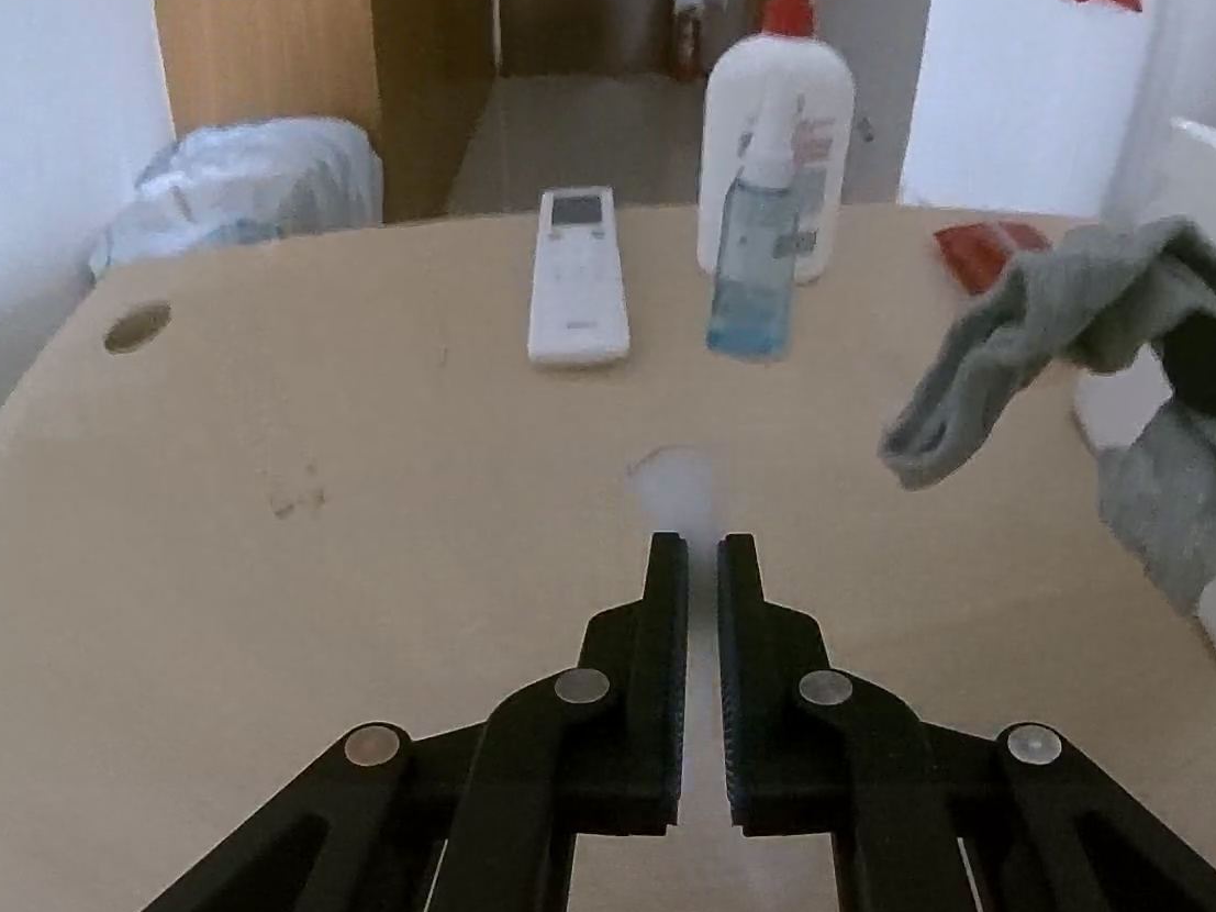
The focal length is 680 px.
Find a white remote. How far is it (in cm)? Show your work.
Location: (575, 301)
Endpoints: (533, 280), (621, 273)
Size in the image = √((621 - 533)² + (280 - 273)²) = 88 px
Real size ≈ 4.7 cm
Depth = focal length · real size / size in the image = 680 · 4.7 / 88 = 36.3 cm
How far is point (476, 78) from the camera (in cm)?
271.2
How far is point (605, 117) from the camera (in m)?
2.939
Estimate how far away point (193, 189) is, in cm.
106.1
